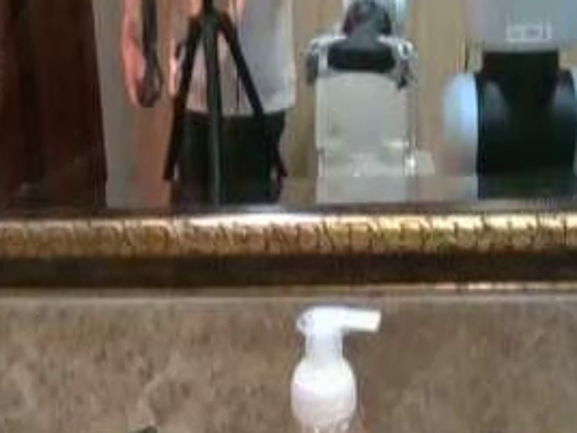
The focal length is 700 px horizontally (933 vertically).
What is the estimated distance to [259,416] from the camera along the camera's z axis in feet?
1.825

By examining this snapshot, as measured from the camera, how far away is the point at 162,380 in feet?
1.825

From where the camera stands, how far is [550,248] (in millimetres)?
502

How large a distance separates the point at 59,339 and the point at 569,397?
39.7 centimetres

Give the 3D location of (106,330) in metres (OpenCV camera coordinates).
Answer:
(-0.144, 0.067, 0.551)

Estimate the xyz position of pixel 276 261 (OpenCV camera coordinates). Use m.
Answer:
(-0.010, 0.025, 0.527)

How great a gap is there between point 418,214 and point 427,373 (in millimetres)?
98

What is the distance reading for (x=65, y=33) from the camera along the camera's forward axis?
1812 mm

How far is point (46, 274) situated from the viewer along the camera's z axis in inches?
21.58

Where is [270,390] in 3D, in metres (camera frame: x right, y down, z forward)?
(-0.015, 0.103, 0.551)

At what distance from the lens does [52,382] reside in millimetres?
563

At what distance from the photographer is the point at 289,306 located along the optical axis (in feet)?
1.758

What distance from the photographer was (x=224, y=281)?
0.537 metres

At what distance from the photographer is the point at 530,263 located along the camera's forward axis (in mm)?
512
